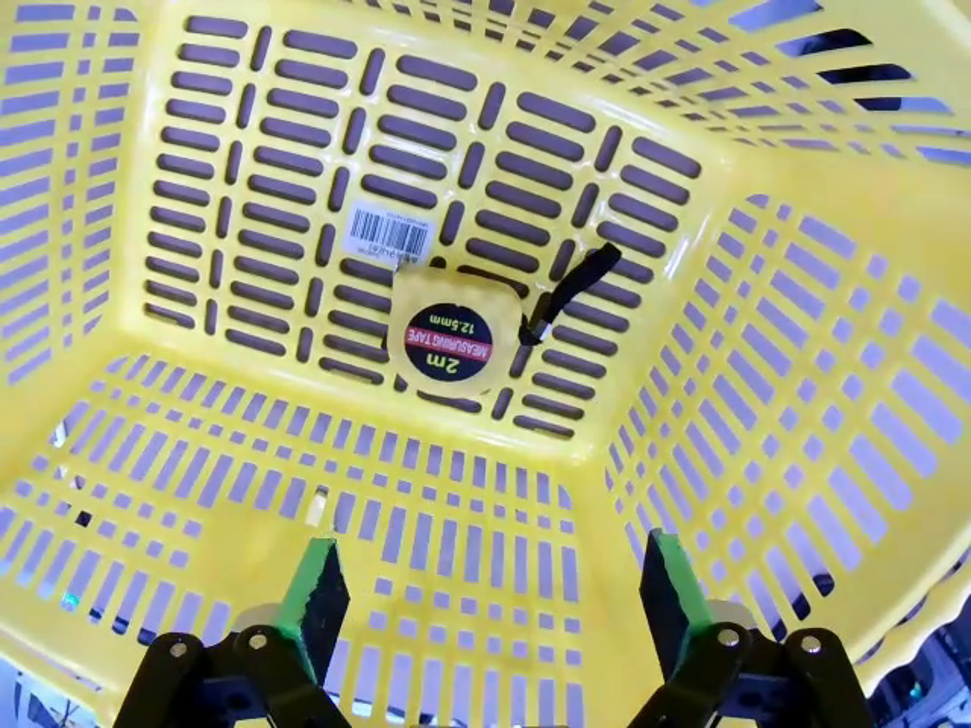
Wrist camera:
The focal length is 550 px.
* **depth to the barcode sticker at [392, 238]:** 26.1 cm.
